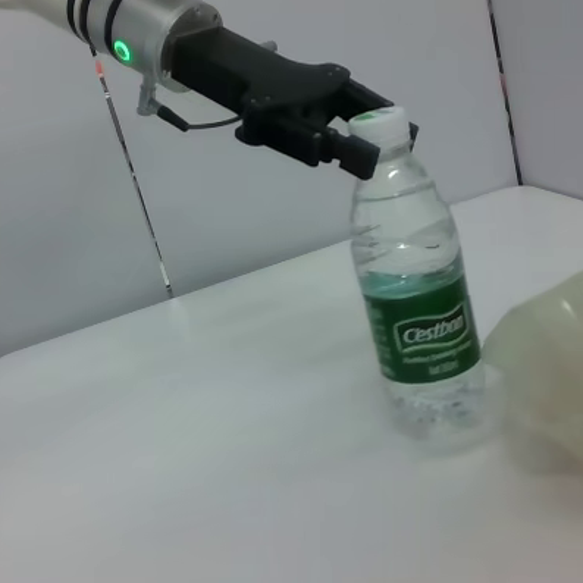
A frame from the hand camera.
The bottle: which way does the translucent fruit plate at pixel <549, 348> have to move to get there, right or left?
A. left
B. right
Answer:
A
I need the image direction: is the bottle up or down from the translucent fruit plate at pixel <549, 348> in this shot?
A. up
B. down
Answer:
A
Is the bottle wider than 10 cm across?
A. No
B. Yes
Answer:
A
